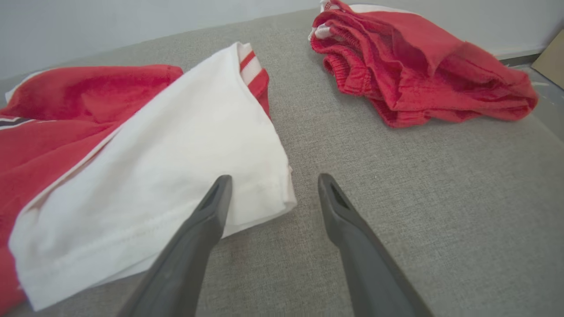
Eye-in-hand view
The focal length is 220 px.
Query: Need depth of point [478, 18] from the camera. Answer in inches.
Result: 21.8 inches
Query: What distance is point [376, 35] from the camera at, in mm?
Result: 167 millimetres
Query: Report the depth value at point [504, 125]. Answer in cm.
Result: 17.9 centimetres
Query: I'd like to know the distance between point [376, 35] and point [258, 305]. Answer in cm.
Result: 20.8 centimetres
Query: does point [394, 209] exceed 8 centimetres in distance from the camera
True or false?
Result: True
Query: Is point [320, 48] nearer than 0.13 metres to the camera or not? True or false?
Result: False
